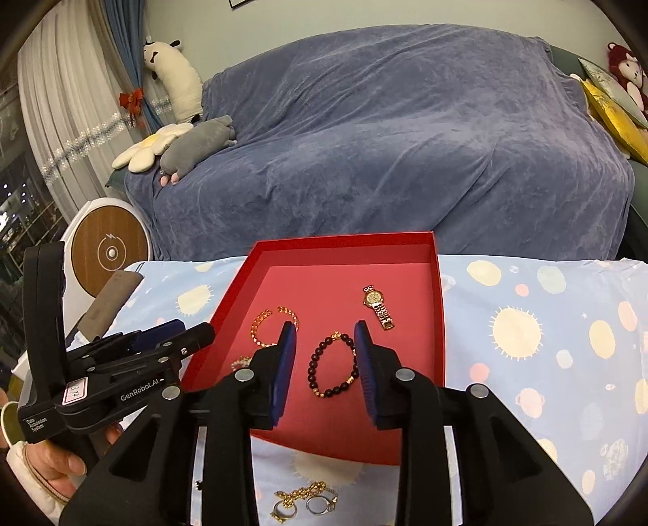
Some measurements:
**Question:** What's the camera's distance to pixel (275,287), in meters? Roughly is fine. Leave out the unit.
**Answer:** 0.34

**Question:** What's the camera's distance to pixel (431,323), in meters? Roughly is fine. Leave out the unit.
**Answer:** 0.24

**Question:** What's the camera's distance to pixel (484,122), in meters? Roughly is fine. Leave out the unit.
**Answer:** 0.63

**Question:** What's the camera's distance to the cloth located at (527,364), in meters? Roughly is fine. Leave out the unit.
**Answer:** 0.17

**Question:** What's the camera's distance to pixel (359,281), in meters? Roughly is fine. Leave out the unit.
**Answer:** 0.31

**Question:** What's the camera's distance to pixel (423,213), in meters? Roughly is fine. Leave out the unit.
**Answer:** 0.65

